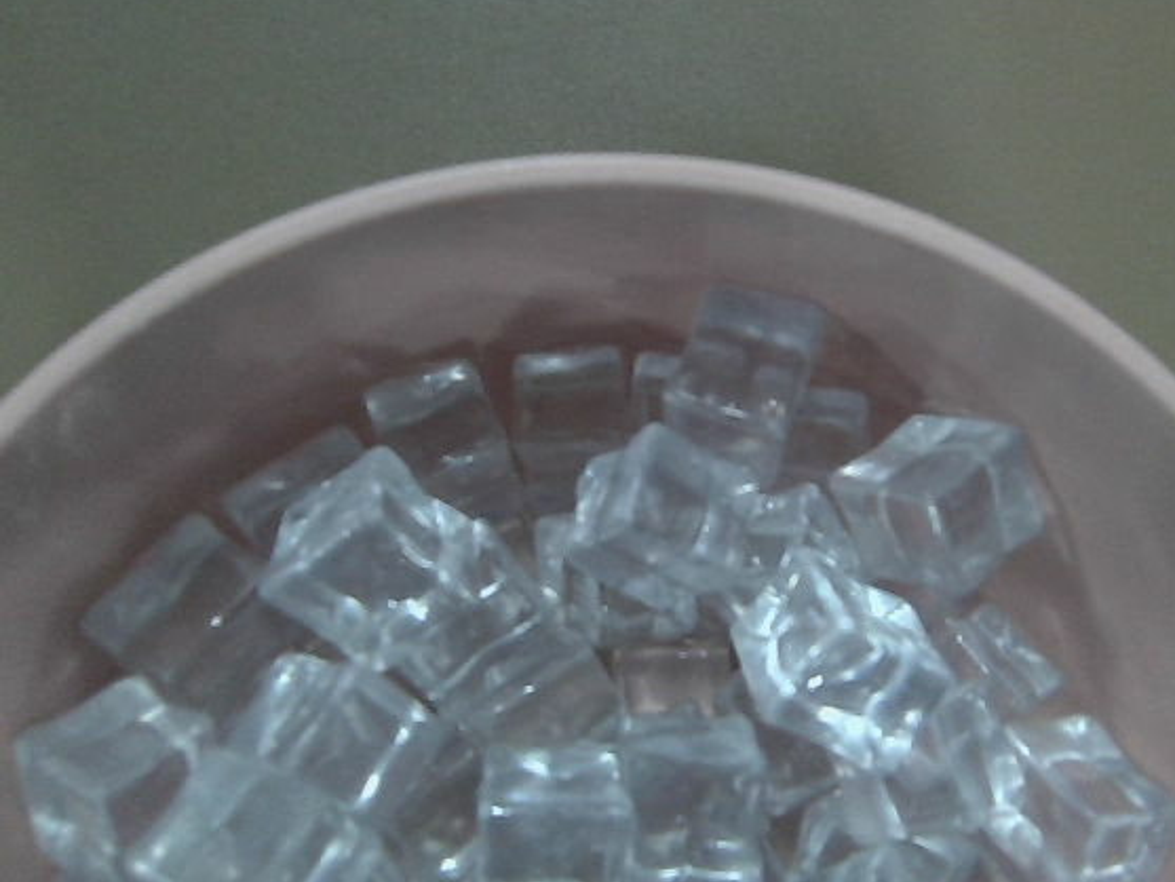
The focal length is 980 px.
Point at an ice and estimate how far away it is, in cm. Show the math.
Location: (939, 503)
Endpoints: (856, 541), (1030, 466)
Apparent size = √((1030 - 856)² + (541 - 466)²) = 189 px
Actual size ≈ 3.1 cm
Distance from the camera = focal length · actual size / apparent size = 980 · 3.1 / 189 = 16.1 cm
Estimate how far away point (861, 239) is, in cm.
12.2
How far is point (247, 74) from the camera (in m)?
0.206
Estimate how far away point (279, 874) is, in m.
0.147
